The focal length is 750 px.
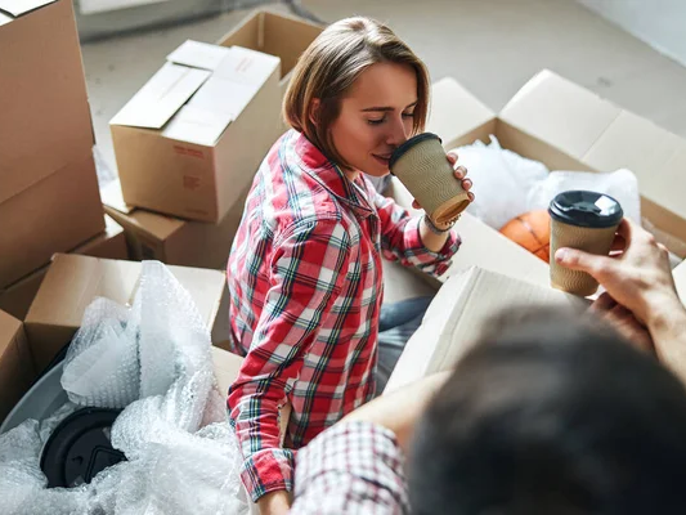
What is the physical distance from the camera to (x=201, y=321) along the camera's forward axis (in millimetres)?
1303

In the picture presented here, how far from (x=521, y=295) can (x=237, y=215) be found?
1129 millimetres

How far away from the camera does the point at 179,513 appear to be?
1062 millimetres

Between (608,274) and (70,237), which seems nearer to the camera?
(608,274)

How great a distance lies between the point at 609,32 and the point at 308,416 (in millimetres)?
2447

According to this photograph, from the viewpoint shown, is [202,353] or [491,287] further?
[202,353]

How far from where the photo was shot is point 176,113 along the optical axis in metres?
1.64

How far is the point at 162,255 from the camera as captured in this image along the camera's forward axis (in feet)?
5.78

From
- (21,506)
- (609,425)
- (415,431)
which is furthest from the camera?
(21,506)

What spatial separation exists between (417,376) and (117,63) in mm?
2134

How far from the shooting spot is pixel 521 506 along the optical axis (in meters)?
0.46

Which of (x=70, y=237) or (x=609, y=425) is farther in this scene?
(x=70, y=237)

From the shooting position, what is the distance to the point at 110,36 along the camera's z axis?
2.73 m

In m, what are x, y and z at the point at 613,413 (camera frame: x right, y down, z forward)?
(0.16, 0.10, 0.45)

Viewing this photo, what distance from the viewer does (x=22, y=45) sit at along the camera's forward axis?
130cm

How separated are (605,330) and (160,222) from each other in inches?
53.8

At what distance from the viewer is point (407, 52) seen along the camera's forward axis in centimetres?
115

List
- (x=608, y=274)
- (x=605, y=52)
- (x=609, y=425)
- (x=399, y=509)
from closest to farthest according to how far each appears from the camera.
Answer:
1. (x=609, y=425)
2. (x=399, y=509)
3. (x=608, y=274)
4. (x=605, y=52)

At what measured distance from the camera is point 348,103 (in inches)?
44.5

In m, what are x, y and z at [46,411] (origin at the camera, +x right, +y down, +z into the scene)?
(-0.49, 0.26, 1.25)

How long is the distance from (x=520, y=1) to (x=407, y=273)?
212 cm

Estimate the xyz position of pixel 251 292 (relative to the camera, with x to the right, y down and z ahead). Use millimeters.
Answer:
(-149, 58, 1220)

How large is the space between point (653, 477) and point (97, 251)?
1.49m
